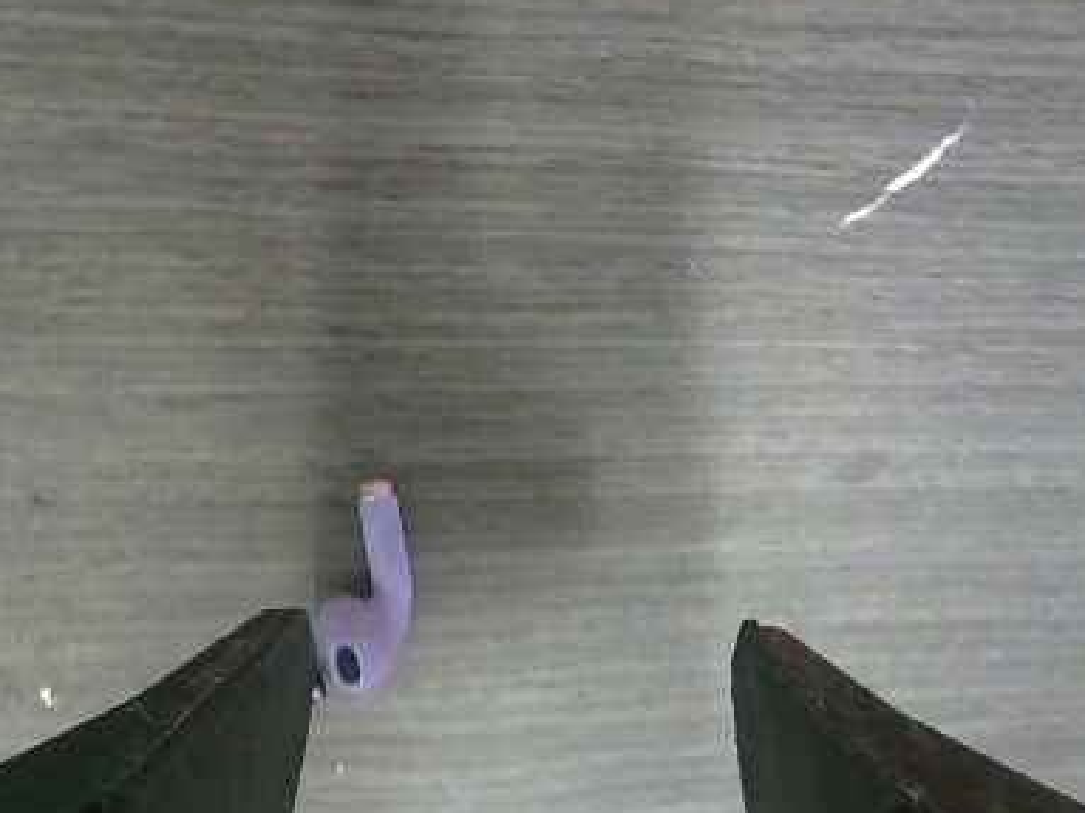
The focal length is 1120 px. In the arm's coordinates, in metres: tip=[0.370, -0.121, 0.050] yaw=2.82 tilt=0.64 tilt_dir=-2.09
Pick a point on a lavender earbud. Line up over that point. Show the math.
Lavender earbud: pixel (358, 627)
Going straight down, the gripper lands at: (489, 562)
Gap right in the picture ~ -0.021 m
Gap up in the picture ~ -0.007 m
Picture right, in the arm's axes = (cos(yaw), sin(yaw)) = (cos(2.82), sin(2.82)) = (-0.949, 0.316)
Picture up, in the arm's axes = (-sin(yaw), cos(yaw)) = (-0.316, -0.949)
Move = gap right * picture right + gap up * picture up = -0.021 * (-0.949, 0.316) + (-0.007) * (-0.316, -0.949) = (0.022, 0.000) m
New position = tip + move = (0.370, -0.121) + (0.022, 0.000) = (0.392, -0.121) m
Distance to move = sqrt(0.022**2 + 0.000**2) = 0.022 m
Already lined up (within 0.02 m)? 0.022 >= 0.02, so no
